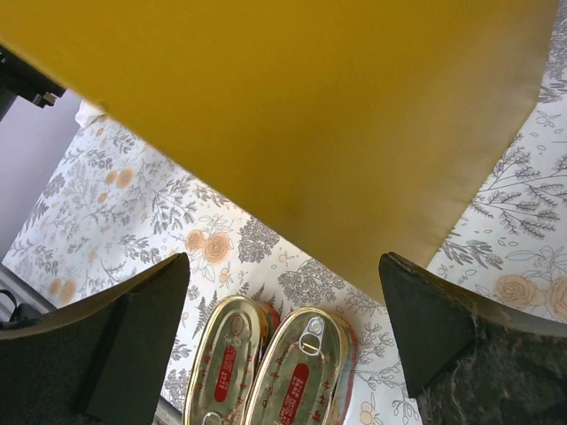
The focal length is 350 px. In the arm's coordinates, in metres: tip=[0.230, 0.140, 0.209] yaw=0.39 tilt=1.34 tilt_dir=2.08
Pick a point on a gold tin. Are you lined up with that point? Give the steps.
Gold tin: at (241, 327)
Where the gripper would land if lowered vertically: (390, 321)
Gap right in the image ≈ -0.134 m
Gap up in the image ≈ -0.002 m
Image right, in the arm's axes = (cos(yaw), sin(yaw)) = (cos(0.39), sin(0.39)) = (0.925, 0.380)
Image up, in the arm's axes = (-sin(yaw), cos(yaw)) = (-0.380, 0.925)
Move = gap right · image right + gap up · image up = -0.134 · (0.925, 0.380) + (-0.002) · (-0.380, 0.925) = (-0.123, -0.053) m
Target = tip + move = (0.230, 0.140) + (-0.123, -0.053) = (0.107, 0.087) m
Length of the move = √((-0.123)² + (-0.053)²) = 0.134 m
Lined up (within 0.02 m)? 0.134 ≥ 0.02, so no
